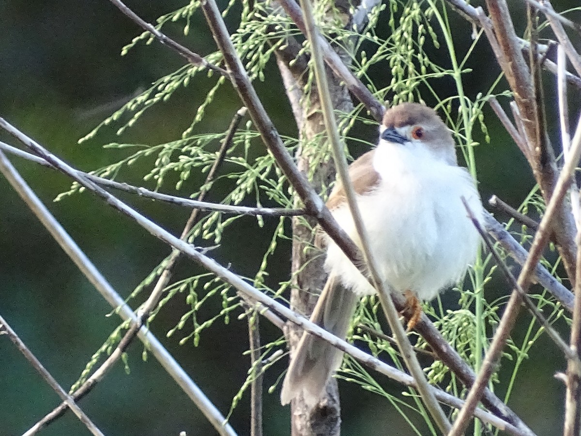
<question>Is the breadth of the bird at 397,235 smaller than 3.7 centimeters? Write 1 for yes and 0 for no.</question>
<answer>0</answer>
